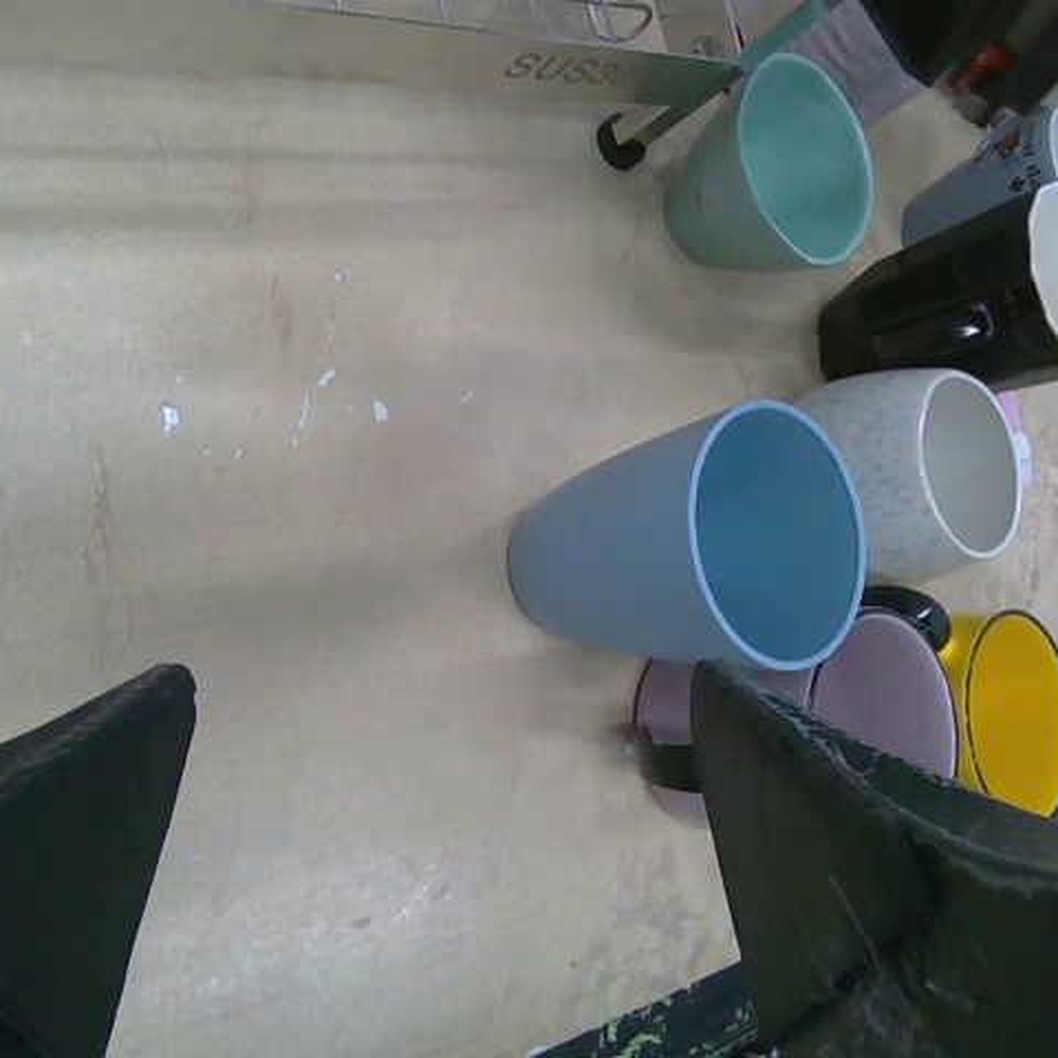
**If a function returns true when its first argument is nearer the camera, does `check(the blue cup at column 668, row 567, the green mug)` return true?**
Yes

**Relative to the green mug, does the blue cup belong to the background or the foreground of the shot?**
The foreground

